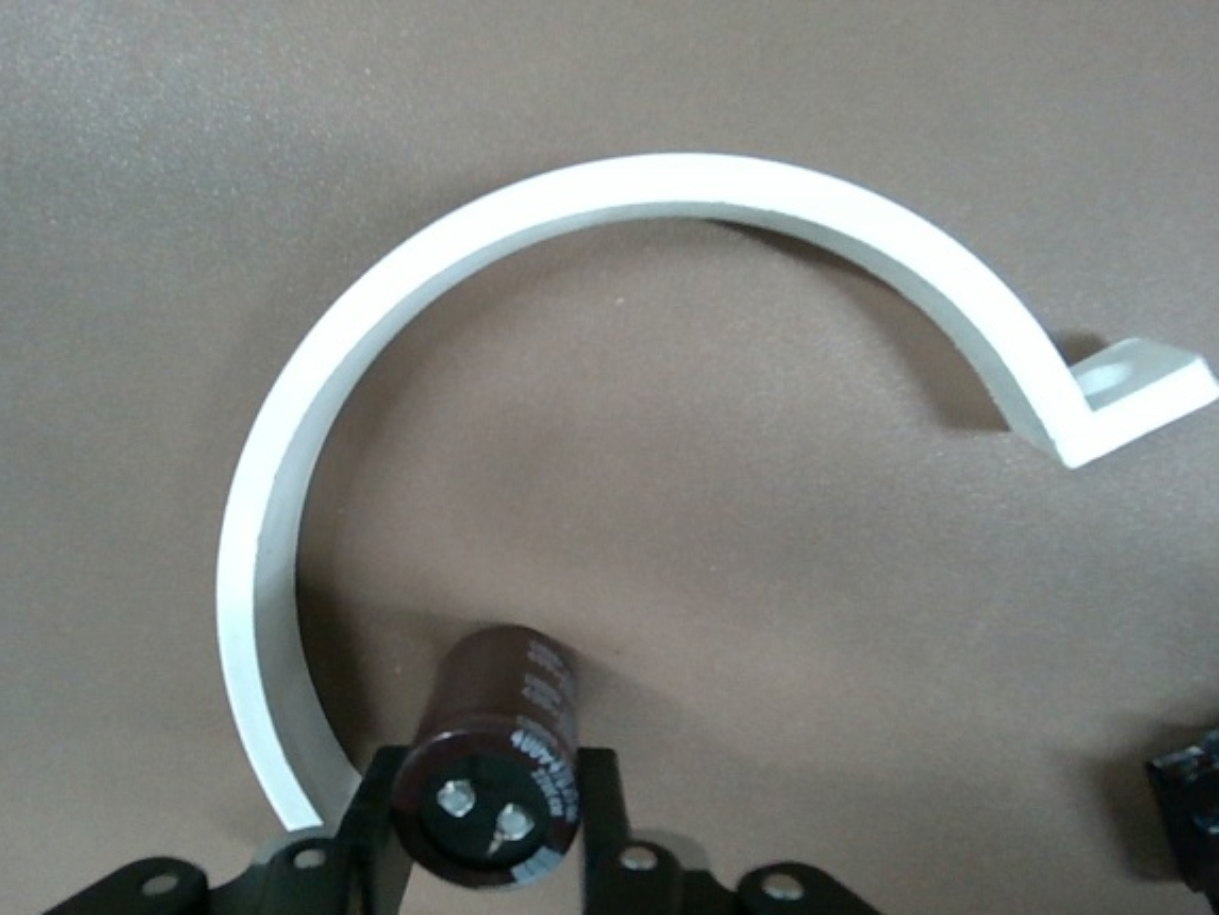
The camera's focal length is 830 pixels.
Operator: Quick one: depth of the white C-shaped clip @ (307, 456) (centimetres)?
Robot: 14.8 centimetres.
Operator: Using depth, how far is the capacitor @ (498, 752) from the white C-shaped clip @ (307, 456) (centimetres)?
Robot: 6.3 centimetres.
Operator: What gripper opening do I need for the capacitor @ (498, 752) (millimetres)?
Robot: 27 millimetres.
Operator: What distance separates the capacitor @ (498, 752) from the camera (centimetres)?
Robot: 12.9 centimetres.
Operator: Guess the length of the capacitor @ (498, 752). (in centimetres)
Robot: 4.8 centimetres.
